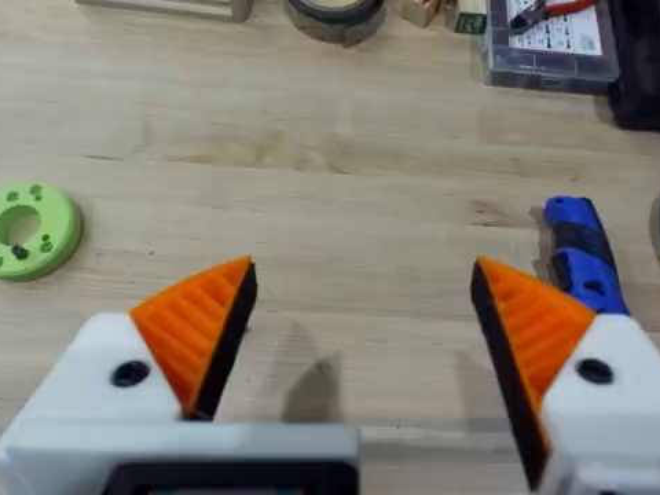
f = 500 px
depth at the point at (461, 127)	50 centimetres
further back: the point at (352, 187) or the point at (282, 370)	the point at (352, 187)
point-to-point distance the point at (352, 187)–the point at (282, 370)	18 centimetres
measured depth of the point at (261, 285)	44 centimetres
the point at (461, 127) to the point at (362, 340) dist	24 centimetres
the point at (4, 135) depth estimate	49 centimetres
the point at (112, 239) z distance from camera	45 centimetres
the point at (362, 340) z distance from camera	42 centimetres
